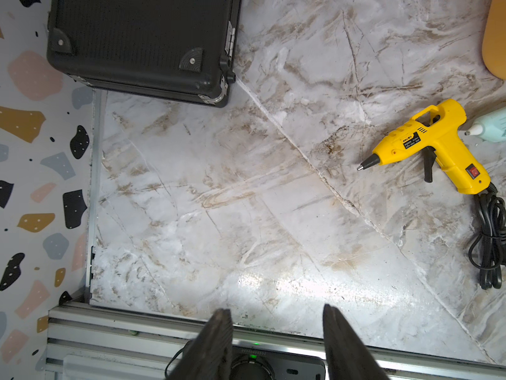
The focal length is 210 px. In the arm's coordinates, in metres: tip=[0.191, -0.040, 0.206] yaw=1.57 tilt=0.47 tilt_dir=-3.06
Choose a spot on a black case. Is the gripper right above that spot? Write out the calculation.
Black case: at (156, 48)
Spot straight below the gripper: (284, 236)
Error right in the image ≈ -0.142 m
Error up in the image ≈ 0.208 m
Image right, in the arm's axes = (cos(yaw), sin(yaw)) = (cos(1.57), sin(1.57)) = (0.001, 1.000)
Image up, in the arm's axes = (-sin(yaw), cos(yaw)) = (-1.000, 0.001)
Move = error right × image right + error up × image up = -0.142 × (0.001, 1.000) + 0.208 × (-1.000, 0.001) = (-0.208, -0.142) m
Goal = tip + move = (0.191, -0.040) + (-0.208, -0.142) = (-0.017, -0.182) m
Length of the move = √((-0.208)² + (-0.142)²) = 0.252 m
Lined up (within 0.02 m)? 0.252 ≥ 0.02, so no
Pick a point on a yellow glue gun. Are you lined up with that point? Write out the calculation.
Yellow glue gun: at (437, 136)
Spot straight below the gripper: (284, 236)
Error right in the image ≈ 0.182 m
Error up in the image ≈ 0.119 m
Image right, in the arm's axes = (cos(yaw), sin(yaw)) = (cos(1.57), sin(1.57)) = (0.001, 1.000)
Image up, in the arm's axes = (-sin(yaw), cos(yaw)) = (-1.000, 0.001)
Move = error right × image right + error up × image up = 0.182 × (0.001, 1.000) + 0.119 × (-1.000, 0.001) = (-0.119, 0.182) m
Goal = tip + move = (0.191, -0.040) + (-0.119, 0.182) = (0.072, 0.142) m
Length of the move = √((-0.119)² + 0.182²) = 0.217 m
Lined up (within 0.02 m)? 0.217 ≥ 0.02, so no
